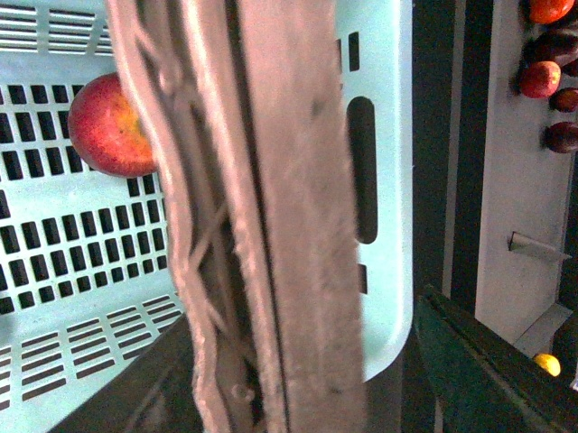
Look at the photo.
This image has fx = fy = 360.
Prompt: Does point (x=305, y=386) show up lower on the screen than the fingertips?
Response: yes

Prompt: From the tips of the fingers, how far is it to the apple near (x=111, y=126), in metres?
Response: 0.211m

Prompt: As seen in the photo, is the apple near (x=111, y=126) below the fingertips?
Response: no

